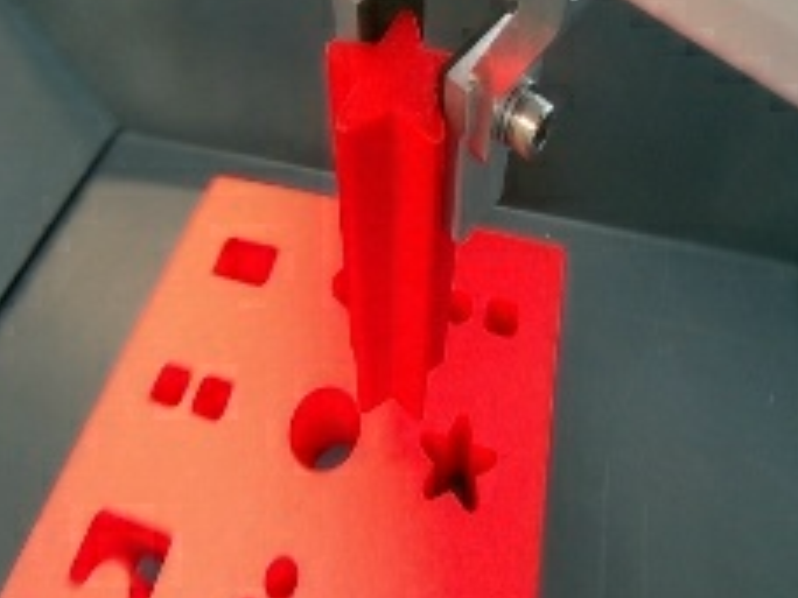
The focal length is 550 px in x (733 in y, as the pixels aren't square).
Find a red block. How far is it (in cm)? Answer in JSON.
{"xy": [278, 557], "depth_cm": 24.3}
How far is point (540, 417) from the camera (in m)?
0.270
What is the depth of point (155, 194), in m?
0.433
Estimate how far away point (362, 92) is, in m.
0.129
